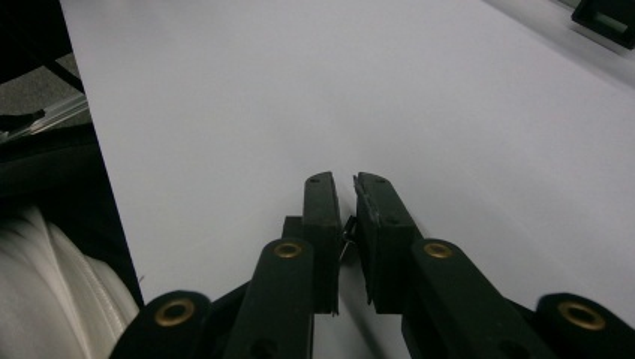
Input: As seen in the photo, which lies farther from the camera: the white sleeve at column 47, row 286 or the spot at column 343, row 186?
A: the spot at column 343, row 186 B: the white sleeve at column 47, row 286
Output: B
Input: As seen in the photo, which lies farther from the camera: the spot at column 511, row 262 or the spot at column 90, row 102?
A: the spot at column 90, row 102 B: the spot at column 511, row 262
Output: A
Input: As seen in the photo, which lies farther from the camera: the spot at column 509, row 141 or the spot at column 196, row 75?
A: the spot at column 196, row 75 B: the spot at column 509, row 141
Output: A
